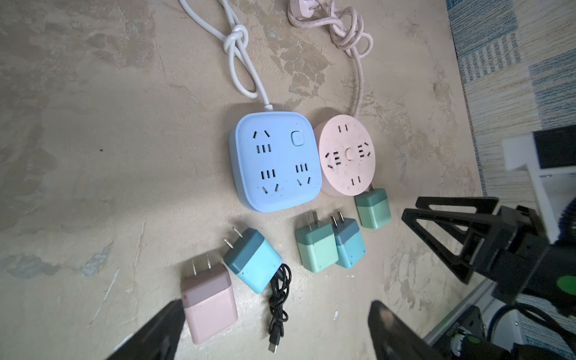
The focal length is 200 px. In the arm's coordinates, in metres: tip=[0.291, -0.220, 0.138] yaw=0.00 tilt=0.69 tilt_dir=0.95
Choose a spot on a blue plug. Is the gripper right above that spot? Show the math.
Blue plug: pixel (253, 259)
Where the gripper would land: (221, 236)
Gap right in the picture ≈ 0.025 m
Gap up in the picture ≈ -0.017 m
Picture right, in the arm's axes = (cos(yaw), sin(yaw)) = (cos(0.00), sin(0.00)) = (1.000, 0.000)
Picture up, in the arm's axes = (-sin(yaw), cos(yaw)) = (0.000, 1.000)
Move = gap right * picture right + gap up * picture up = 0.025 * (1.000, 0.000) + (-0.017) * (0.000, 1.000) = (0.025, -0.017) m
Target = tip + move = (0.291, -0.220) + (0.025, -0.017) = (0.316, -0.237) m
Distance to move = sqrt(0.025^2 + (-0.017)^2) = 0.030 m
Lined up (within 0.02 m)? 0.030 >= 0.02, so no
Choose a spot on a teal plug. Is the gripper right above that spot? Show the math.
Teal plug: pixel (373, 205)
Where the gripper would land: (221, 236)
Gap right in the picture ≈ 0.203 m
Gap up in the picture ≈ 0.024 m
Picture right, in the arm's axes = (cos(yaw), sin(yaw)) = (cos(0.00), sin(0.00)) = (1.000, 0.000)
Picture up, in the arm's axes = (-sin(yaw), cos(yaw)) = (0.000, 1.000)
Move = gap right * picture right + gap up * picture up = 0.203 * (1.000, 0.000) + 0.024 * (0.000, 1.000) = (0.203, 0.024) m
Target = tip + move = (0.291, -0.220) + (0.203, 0.024) = (0.494, -0.196) m
Distance to move = sqrt(0.203^2 + 0.024^2) = 0.204 m
Lined up (within 0.02 m)? 0.204 >= 0.02, so no
